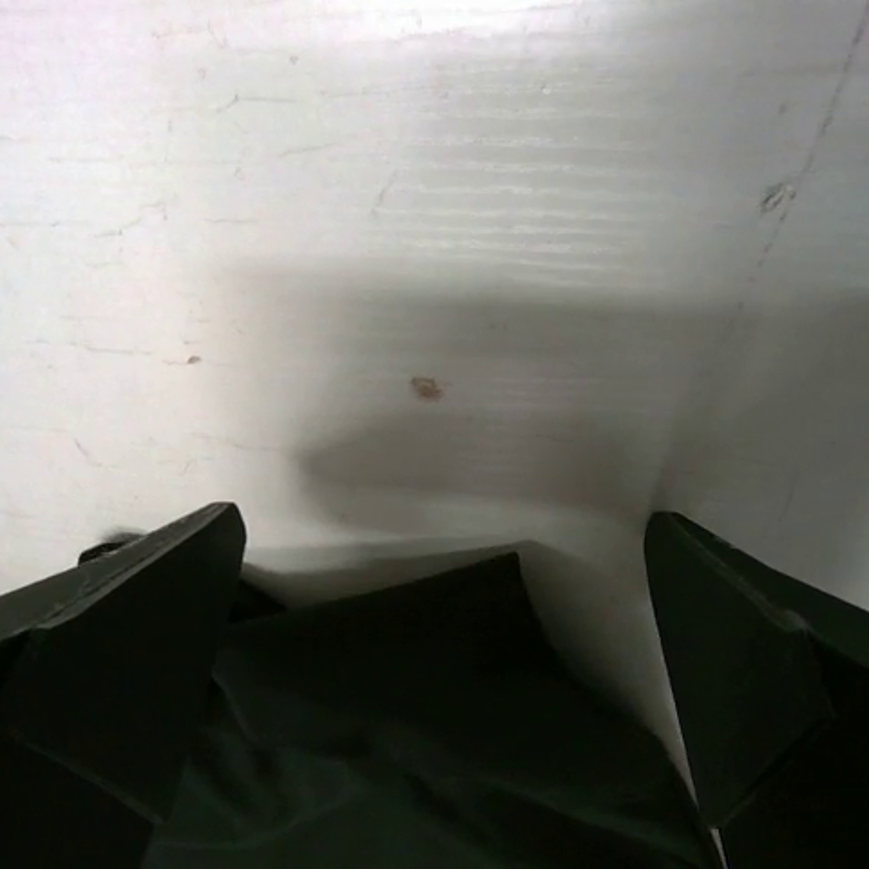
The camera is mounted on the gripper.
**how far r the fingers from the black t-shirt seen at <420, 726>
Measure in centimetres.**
I estimate 5.8 centimeters.

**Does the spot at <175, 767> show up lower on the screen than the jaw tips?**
Yes.

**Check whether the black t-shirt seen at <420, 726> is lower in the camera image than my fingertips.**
Yes.

